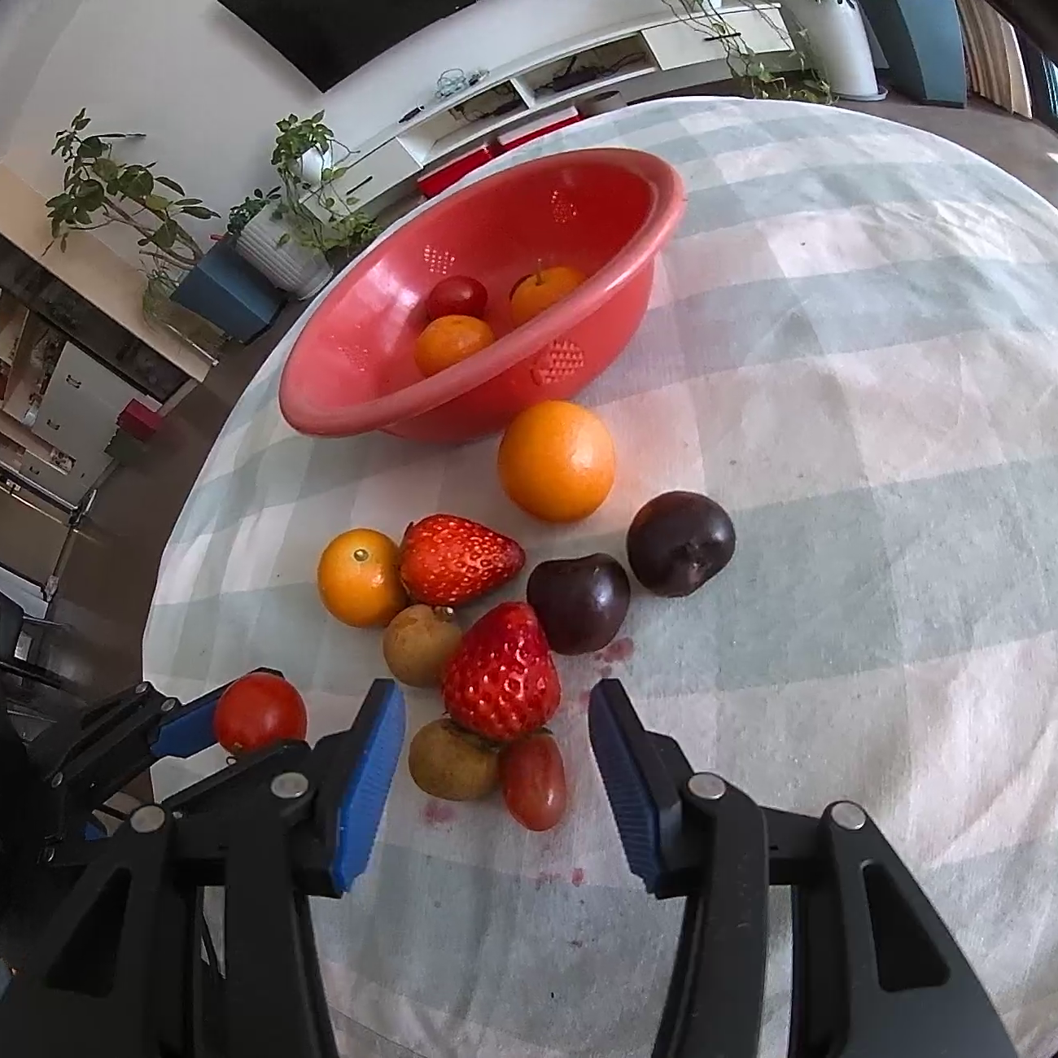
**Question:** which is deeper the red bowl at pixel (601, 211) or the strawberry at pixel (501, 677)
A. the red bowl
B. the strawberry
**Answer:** A

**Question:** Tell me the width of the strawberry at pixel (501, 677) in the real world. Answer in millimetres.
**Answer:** 30 millimetres.

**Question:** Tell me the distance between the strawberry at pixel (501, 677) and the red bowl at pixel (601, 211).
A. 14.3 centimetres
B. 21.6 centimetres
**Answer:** B

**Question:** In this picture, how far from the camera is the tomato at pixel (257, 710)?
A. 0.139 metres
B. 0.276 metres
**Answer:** A

